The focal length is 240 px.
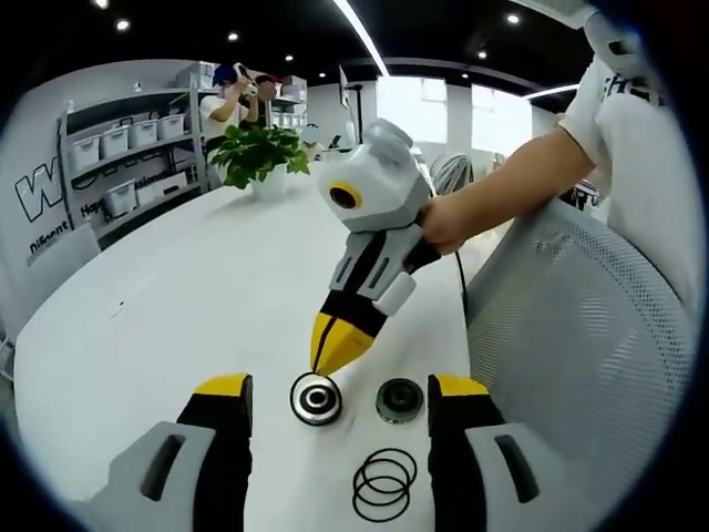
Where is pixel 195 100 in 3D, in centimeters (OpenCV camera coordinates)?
(-154.1, -170.2, 148.0)

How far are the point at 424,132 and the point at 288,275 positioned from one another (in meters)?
5.241

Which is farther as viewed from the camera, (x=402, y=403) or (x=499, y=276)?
(x=499, y=276)

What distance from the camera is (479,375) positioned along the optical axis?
221 millimetres

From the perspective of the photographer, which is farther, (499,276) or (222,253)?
(222,253)

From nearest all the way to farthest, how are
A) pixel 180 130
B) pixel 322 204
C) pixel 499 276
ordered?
pixel 499 276
pixel 322 204
pixel 180 130

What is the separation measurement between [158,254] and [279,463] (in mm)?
612

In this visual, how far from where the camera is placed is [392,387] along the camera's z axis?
188 mm

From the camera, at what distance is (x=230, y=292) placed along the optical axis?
0.342 meters

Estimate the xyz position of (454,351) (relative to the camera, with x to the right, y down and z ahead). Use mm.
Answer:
(119, 92, 237)

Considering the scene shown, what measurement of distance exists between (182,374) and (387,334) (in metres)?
0.255

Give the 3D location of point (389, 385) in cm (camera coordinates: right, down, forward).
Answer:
(3.5, 10.2, 19.0)

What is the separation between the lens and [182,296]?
0.331 meters

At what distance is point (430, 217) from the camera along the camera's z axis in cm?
19.4

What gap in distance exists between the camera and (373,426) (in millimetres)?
173

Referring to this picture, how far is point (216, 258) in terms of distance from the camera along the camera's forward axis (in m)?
0.438

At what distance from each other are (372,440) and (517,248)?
27.4 cm

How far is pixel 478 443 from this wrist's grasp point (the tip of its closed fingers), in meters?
0.076

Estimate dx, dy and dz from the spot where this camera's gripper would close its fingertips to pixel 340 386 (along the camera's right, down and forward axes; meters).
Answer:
(-0.013, 0.055, 0.096)

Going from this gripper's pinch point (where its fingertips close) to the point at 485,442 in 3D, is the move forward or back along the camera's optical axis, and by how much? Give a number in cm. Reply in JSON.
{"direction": "back", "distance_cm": 6.8}

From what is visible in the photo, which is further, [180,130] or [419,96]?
[419,96]

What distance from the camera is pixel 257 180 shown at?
743 millimetres

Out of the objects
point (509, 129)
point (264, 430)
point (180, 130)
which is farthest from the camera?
point (509, 129)

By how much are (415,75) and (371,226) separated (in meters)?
5.725

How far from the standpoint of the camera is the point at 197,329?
0.883ft

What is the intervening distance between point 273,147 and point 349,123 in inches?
59.29

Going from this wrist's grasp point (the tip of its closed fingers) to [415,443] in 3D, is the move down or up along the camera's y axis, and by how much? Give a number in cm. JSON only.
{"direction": "down", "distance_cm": 8.9}
